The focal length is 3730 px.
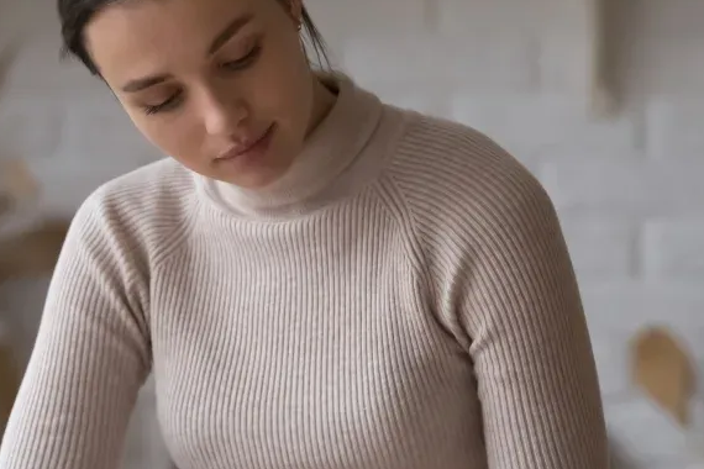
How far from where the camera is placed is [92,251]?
10.2 ft

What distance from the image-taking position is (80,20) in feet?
9.42

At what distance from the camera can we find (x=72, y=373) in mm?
3013

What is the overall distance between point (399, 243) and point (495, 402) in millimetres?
212

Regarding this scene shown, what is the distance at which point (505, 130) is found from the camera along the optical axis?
520cm

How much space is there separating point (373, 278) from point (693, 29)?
222cm

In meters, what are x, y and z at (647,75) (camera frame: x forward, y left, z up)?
(5.16, -0.41, 0.22)

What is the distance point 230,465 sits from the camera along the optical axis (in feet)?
9.92

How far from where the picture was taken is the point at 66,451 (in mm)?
2966

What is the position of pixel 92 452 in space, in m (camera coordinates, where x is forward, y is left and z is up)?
(2.99, 0.21, -0.17)

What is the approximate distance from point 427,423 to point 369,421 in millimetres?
46

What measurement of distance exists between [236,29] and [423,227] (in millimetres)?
275

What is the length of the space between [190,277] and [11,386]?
214 centimetres

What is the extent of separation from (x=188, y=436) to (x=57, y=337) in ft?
0.44

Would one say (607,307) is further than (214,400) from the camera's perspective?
Yes

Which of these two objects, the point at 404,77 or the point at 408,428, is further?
the point at 404,77

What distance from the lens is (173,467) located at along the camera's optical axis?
5290 millimetres

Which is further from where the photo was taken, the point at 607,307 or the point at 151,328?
the point at 607,307

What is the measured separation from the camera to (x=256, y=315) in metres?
3.06

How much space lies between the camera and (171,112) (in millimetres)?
2836

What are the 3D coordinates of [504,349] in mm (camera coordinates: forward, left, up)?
(2832, -115, -87)
